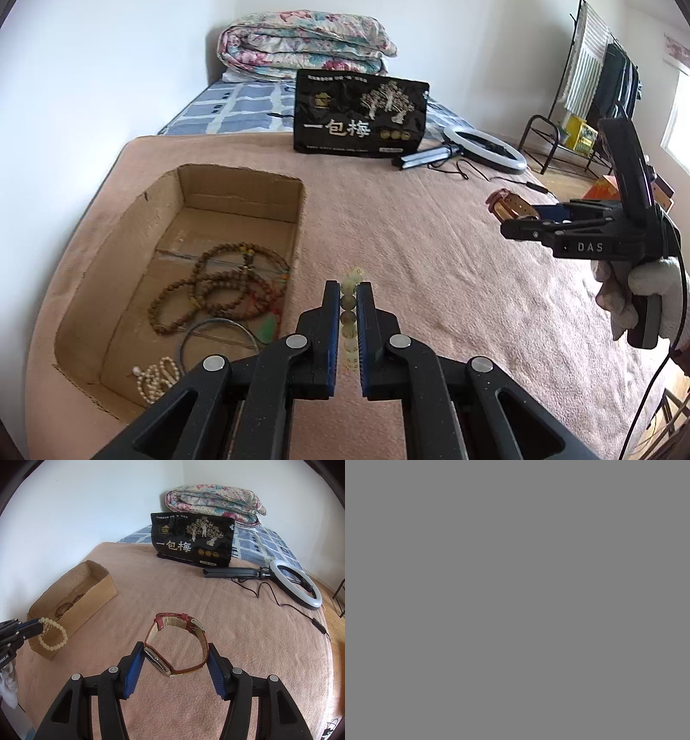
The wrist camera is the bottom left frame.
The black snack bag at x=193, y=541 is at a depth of 12.5 inches.
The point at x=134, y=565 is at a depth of 15.3 inches.
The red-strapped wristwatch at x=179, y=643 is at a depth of 8.6 inches.
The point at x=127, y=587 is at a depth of 12.6 inches.
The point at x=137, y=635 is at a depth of 9.1 inches.
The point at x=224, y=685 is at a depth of 2.6 inches.
